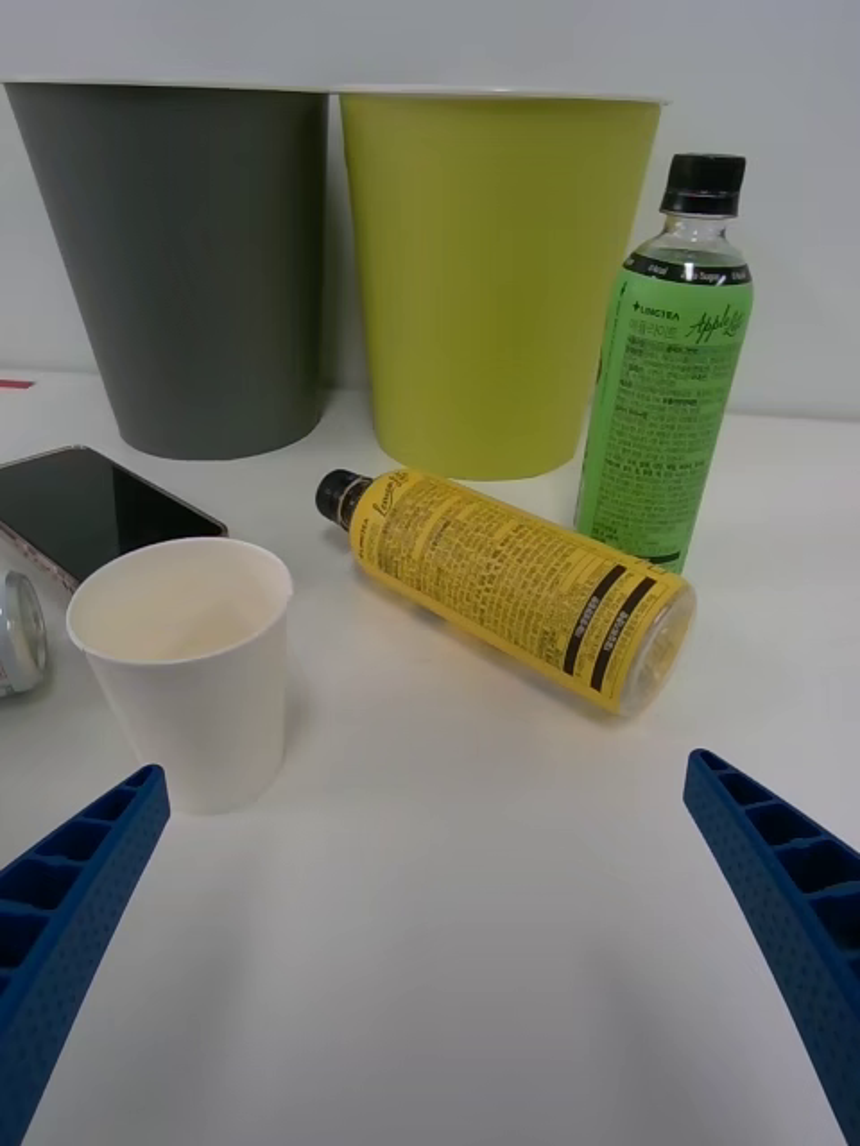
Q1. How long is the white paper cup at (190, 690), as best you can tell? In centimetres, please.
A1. 9.8 cm

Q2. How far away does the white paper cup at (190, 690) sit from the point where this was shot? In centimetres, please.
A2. 21.5 cm

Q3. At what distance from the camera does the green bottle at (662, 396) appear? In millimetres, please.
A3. 315 mm

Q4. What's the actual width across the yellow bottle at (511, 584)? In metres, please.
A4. 0.063 m

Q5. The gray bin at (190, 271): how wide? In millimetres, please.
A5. 167 mm

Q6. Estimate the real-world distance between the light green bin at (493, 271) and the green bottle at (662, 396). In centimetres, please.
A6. 14.9 cm

